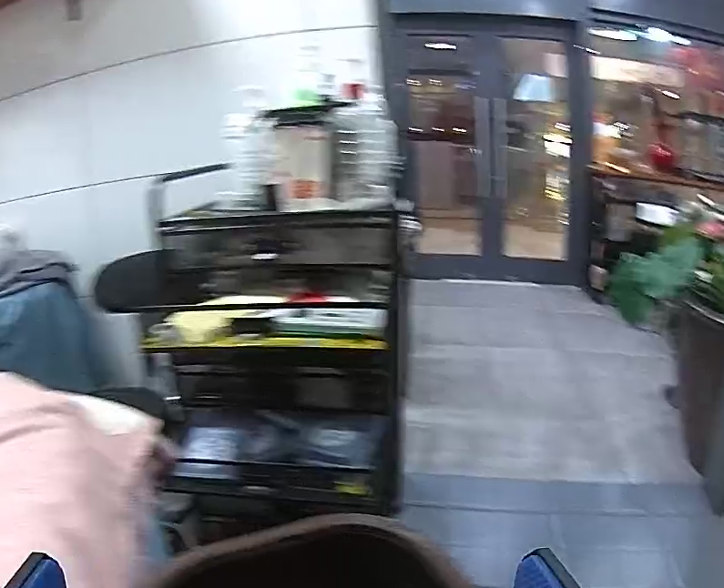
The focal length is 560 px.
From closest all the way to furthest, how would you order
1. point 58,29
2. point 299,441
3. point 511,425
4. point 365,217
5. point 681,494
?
point 365,217 → point 299,441 → point 58,29 → point 681,494 → point 511,425

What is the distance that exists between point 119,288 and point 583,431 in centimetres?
176.8

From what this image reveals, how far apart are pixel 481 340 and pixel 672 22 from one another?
3.107 m

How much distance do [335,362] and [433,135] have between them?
3.690 metres

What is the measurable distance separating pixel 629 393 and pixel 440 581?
2390 millimetres

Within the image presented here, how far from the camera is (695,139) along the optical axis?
12.171 feet

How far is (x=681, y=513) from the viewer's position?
4.372 feet

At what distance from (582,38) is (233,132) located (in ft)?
12.511

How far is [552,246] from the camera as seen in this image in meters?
4.246

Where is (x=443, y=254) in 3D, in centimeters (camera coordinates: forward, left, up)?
(440.0, -63.7, 32.1)

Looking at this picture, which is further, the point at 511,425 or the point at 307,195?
the point at 511,425

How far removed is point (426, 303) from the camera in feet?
12.457

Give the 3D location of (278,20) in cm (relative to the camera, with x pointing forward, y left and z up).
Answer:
(114.5, 16.5, 62.2)

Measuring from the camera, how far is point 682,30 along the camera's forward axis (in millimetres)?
3560

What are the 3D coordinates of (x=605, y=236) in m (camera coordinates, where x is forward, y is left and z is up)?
(3.900, -1.803, 0.489)

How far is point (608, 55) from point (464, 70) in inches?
44.98

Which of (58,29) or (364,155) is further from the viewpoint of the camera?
(58,29)

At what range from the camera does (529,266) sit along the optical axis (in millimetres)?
4294

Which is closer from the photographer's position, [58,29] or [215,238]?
[215,238]

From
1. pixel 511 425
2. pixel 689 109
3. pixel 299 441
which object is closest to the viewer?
pixel 299 441

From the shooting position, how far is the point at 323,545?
364 millimetres

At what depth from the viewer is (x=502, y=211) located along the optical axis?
4274 millimetres

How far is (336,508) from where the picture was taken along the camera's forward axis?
2.515 ft
